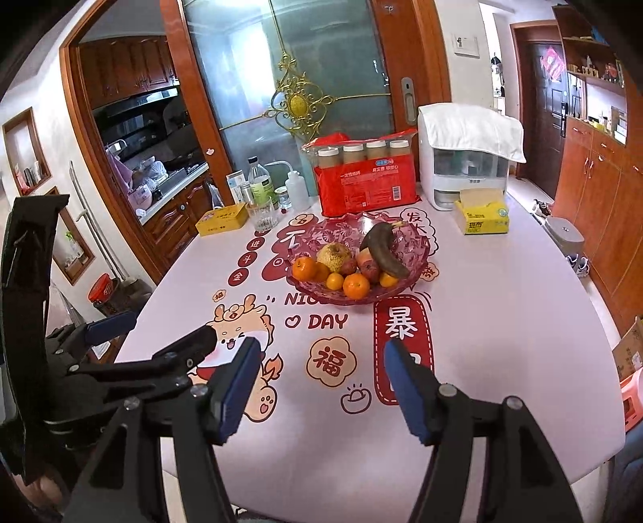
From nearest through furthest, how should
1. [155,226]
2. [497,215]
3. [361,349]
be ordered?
1. [361,349]
2. [497,215]
3. [155,226]

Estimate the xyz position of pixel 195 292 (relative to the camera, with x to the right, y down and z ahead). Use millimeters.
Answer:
(-324, 40, 571)

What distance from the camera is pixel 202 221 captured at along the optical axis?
77.5 cm

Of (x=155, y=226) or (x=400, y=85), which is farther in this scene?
(x=155, y=226)

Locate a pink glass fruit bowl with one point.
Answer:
(418, 244)

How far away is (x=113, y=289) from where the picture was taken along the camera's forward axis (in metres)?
1.09

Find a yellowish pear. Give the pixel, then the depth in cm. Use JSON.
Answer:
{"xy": [333, 254], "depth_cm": 46.5}

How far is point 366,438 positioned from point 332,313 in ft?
0.75

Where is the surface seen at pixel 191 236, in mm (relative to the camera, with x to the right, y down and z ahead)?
(-999, -310, 1672)

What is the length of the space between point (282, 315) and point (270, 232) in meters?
0.33

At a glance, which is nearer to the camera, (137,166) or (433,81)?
(433,81)

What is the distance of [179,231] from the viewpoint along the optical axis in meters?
1.54

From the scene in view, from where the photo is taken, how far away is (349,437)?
0.918 ft

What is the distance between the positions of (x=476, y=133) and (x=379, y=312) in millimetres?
491

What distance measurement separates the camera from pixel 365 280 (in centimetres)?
40.7

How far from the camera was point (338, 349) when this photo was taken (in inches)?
15.33

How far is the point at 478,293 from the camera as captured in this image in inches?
15.86

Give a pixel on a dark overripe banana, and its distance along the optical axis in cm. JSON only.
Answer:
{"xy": [383, 250], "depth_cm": 41.0}

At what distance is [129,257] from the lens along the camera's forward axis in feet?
3.93

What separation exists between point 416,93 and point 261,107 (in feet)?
1.64
